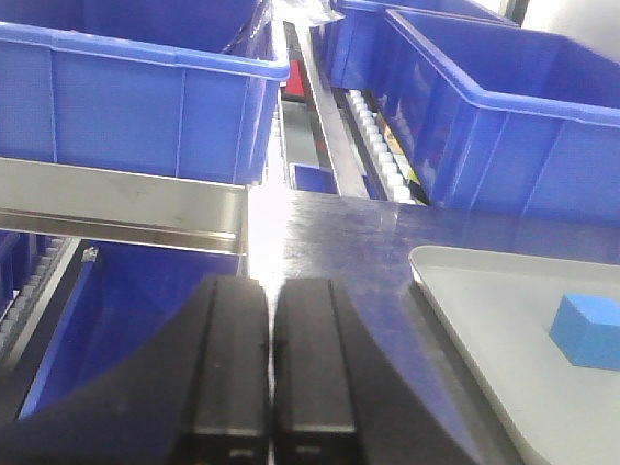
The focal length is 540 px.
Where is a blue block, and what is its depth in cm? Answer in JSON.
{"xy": [586, 330], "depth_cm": 35.3}
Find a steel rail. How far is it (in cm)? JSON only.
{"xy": [83, 204], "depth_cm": 62.9}
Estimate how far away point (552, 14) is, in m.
1.122
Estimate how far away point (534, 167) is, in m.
0.615
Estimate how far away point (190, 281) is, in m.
1.212
